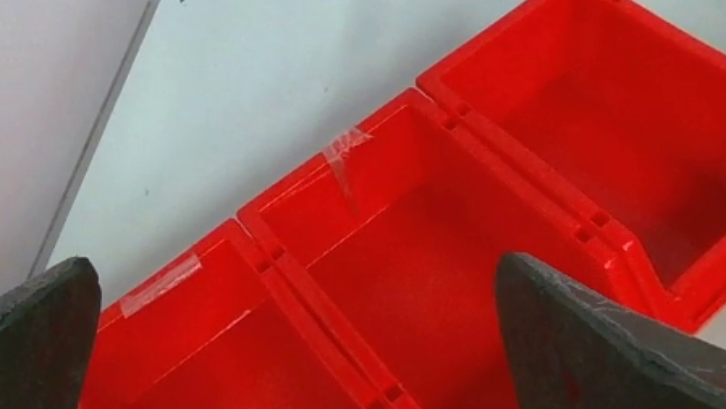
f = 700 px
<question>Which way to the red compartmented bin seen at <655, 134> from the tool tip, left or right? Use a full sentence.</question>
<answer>With respect to the fingers, the red compartmented bin seen at <655, 134> is located on the right.</answer>
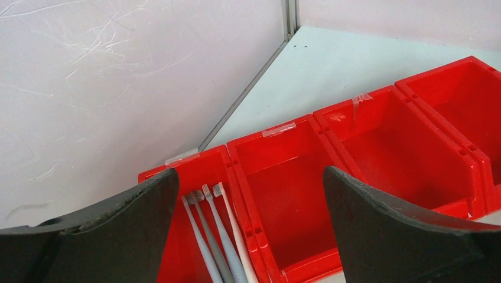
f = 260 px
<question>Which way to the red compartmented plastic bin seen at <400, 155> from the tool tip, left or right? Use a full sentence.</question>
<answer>With respect to the fingers, the red compartmented plastic bin seen at <400, 155> is located on the right.</answer>
